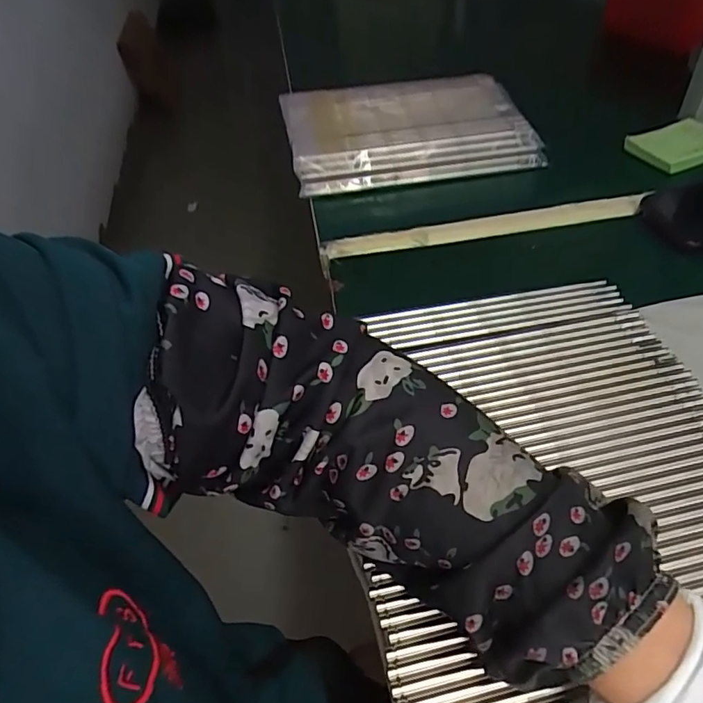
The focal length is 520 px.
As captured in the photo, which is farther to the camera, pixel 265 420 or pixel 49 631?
pixel 265 420

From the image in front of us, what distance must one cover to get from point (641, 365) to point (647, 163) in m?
0.323

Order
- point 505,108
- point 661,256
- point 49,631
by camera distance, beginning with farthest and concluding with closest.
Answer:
1. point 505,108
2. point 661,256
3. point 49,631

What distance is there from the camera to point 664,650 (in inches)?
6.35

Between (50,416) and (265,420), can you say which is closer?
(50,416)

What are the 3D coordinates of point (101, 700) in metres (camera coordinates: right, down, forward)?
(-0.081, 0.115, 0.166)

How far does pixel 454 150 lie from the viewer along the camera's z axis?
0.564 meters

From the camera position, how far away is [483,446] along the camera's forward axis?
0.660 ft

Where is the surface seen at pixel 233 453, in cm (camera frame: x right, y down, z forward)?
(-4.7, 4.3, 21.4)

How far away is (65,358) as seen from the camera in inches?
7.06

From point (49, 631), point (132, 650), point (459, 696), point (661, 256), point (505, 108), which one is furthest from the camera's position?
point (505, 108)

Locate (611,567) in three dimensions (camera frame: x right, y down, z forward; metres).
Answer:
(0.093, 0.077, 0.169)

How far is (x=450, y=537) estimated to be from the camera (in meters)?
0.194

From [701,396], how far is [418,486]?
243mm

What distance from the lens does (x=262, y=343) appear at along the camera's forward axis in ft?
0.701

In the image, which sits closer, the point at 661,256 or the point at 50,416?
the point at 50,416

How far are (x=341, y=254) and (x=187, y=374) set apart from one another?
0.998ft

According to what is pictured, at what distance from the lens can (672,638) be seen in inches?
6.44

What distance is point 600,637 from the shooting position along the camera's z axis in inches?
6.49

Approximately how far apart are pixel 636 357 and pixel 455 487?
0.762ft

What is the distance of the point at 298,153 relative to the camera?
21.76 inches

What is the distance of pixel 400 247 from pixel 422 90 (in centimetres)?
27.9

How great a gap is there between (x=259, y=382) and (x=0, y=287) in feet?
0.280
